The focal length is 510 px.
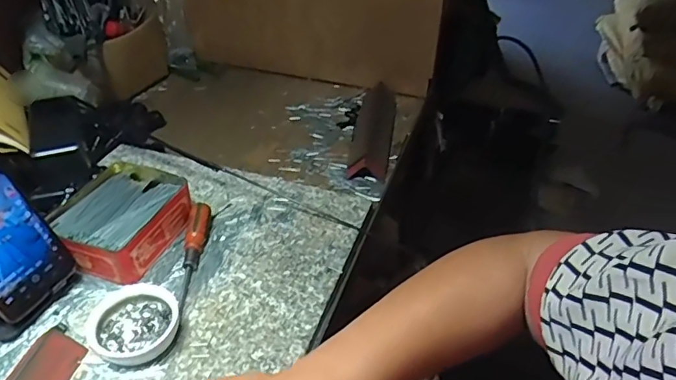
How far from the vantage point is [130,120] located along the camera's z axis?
76.3 centimetres

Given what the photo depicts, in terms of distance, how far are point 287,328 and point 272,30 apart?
61.1 cm

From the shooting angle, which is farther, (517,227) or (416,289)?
(517,227)

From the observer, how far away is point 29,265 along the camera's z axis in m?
0.455

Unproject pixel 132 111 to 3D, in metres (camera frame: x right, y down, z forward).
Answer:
(-0.317, -0.121, 0.787)

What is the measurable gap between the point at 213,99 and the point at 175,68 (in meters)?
0.132

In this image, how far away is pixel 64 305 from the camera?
0.481 metres

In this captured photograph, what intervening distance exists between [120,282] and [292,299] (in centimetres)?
16.8

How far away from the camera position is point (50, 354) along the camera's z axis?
423mm

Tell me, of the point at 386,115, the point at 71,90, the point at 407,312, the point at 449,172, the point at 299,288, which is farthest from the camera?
the point at 449,172

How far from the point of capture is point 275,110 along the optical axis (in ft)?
2.691

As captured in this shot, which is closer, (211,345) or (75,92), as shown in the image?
(211,345)

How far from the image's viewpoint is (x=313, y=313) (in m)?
0.474

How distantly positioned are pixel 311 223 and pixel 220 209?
0.352 ft

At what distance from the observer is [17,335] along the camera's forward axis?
450 millimetres

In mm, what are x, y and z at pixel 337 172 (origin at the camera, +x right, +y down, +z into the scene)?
(0, -24, 690)

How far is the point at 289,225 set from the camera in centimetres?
56.9

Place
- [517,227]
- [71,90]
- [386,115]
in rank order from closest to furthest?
[71,90], [386,115], [517,227]

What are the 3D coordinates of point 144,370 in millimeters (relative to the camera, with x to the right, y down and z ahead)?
(-160, 150, 425)

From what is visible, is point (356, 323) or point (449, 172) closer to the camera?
point (356, 323)

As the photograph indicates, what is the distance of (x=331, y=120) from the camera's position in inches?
31.70

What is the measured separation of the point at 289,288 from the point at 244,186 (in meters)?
0.173

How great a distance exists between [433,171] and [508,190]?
0.280 m
